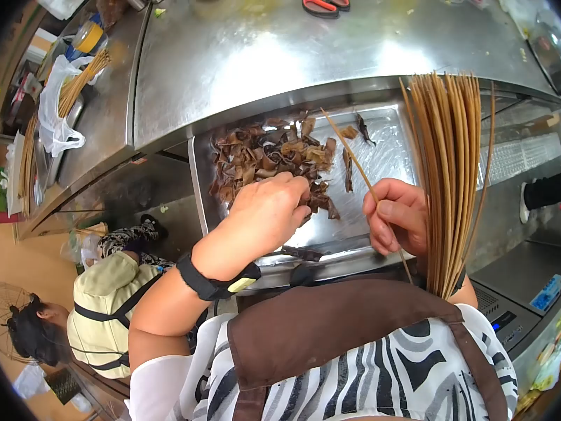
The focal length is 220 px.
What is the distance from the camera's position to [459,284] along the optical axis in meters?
0.204

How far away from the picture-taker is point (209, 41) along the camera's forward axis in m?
0.258

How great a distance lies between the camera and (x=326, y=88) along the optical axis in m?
0.310

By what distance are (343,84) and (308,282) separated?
0.312 m

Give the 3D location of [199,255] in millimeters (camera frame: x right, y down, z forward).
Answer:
(-89, 49, 223)

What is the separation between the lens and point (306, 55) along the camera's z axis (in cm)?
23.8

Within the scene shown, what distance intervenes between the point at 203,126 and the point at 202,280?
0.251m

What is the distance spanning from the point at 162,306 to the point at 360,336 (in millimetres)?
216

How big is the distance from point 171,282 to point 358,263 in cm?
27.9

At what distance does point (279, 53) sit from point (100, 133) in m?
0.354

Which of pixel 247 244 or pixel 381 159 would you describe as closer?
pixel 247 244

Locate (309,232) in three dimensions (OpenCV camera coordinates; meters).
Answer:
(0.084, 0.065, 0.622)

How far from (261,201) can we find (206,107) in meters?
0.162

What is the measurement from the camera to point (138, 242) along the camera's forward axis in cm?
89.0

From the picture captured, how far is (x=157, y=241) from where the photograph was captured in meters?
1.032

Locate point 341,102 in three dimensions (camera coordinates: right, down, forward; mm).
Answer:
(104, -184, 325)

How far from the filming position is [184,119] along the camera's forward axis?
271mm

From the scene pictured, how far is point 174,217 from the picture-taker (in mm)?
1135

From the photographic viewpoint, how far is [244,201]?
24.1cm
